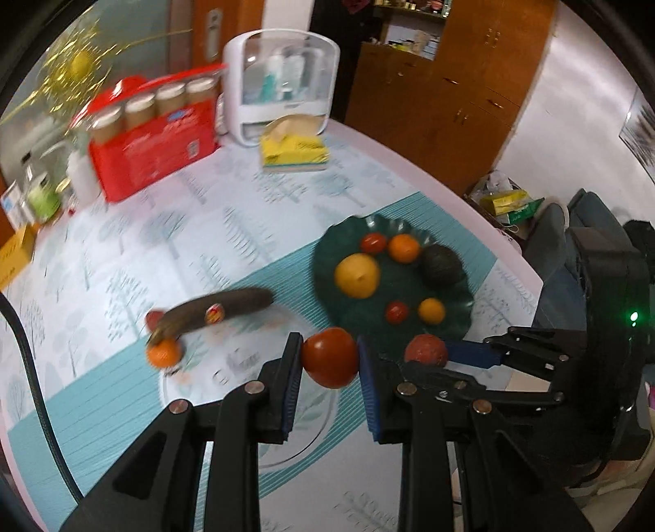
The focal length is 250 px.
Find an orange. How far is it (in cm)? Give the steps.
Pixel: (403, 248)
Endpoints: (392, 237), (415, 260)
Span in pixels = sqrt((415 - 392)**2 + (260 - 237)**2) = 33 px
Real span ~ 4.6 cm
Depth = focal length * real span / span in pixels = 250 * 4.6 / 33 = 34.8 cm
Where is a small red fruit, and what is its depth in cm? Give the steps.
Pixel: (396, 311)
Endpoints: (387, 321), (405, 303)
Span in pixels = sqrt((405 - 387)**2 + (321 - 303)**2) = 25 px
Real span ~ 3.1 cm
Depth = focal length * real span / span in pixels = 250 * 3.1 / 25 = 31.0 cm
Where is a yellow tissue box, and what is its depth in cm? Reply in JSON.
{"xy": [297, 152], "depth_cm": 44.5}
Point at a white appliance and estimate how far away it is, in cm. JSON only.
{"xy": [281, 73], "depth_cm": 44.4}
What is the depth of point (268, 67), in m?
0.437
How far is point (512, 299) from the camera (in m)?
0.376
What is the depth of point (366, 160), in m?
0.562
